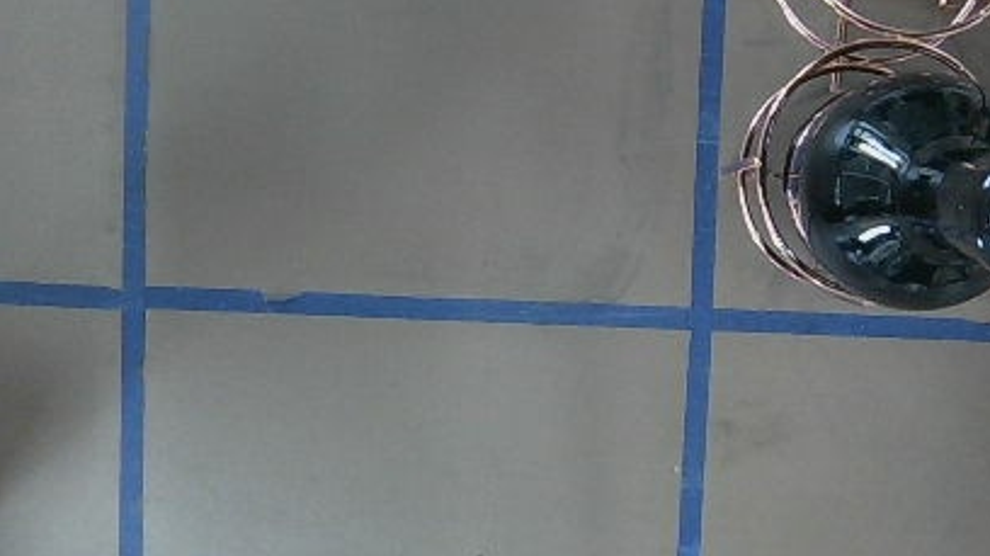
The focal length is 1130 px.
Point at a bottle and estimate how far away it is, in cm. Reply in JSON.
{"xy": [923, 197], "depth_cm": 30.3}
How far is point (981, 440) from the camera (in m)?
0.501
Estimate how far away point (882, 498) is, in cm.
50.1
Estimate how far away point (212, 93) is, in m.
0.478
